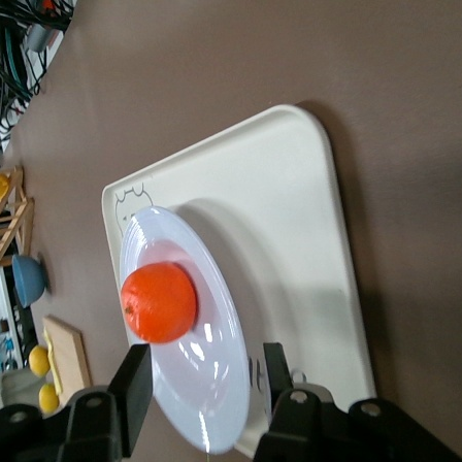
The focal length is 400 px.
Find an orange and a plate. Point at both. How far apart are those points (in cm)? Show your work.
Orange: at (159, 302), depth ≈ 34.1 cm
Plate: at (209, 380), depth ≈ 35.9 cm
Offset in the image plane ≈ 8.5 cm
Depth offset = 35.9 − 34.1 = 1.8 cm
Total distance = √(offset in the image plane² + depth offset²) = √(8.5² + 1.8²) = 8.7 cm
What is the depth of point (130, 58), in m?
0.42
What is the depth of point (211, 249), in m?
0.35
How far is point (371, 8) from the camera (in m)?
0.20
